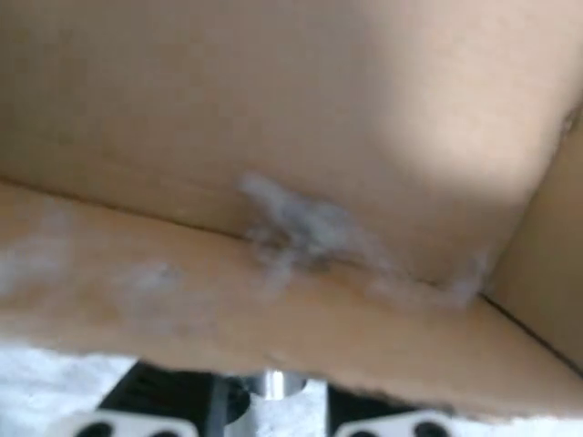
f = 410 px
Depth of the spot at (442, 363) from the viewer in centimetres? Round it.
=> Roughly 8 cm
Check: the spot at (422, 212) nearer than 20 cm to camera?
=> Yes
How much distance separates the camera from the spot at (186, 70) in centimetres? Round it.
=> Roughly 7 cm
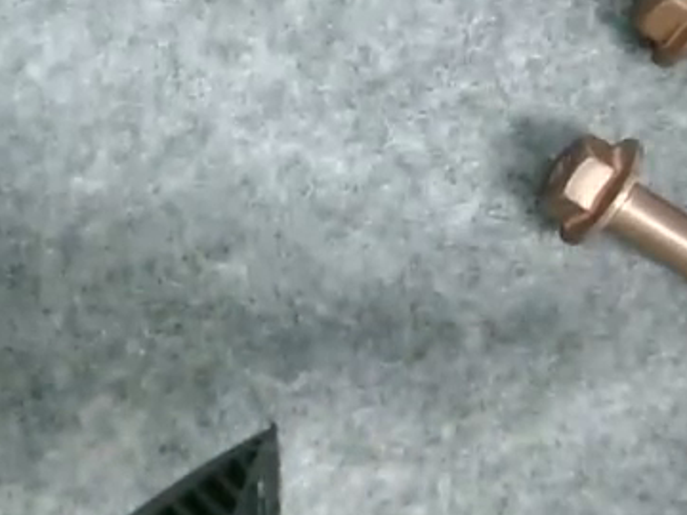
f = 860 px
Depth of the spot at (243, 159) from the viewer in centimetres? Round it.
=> Roughly 16 cm
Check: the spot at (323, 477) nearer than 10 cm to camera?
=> No
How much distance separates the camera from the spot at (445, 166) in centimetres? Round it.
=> Roughly 16 cm
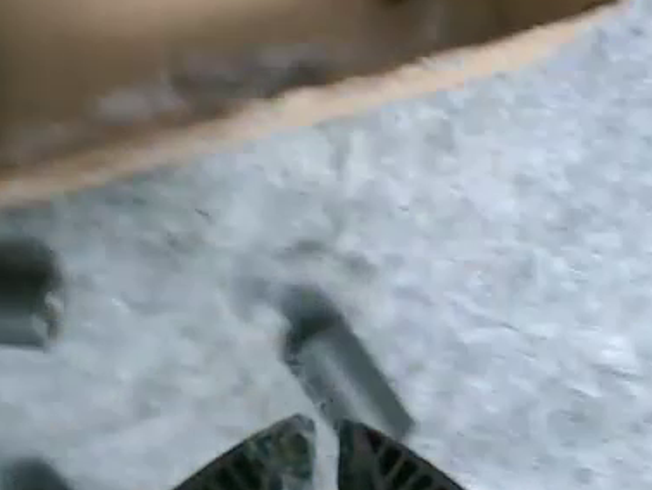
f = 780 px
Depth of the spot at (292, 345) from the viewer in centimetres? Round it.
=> Roughly 19 cm
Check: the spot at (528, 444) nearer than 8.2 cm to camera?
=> No
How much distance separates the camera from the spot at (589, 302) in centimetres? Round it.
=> Roughly 20 cm
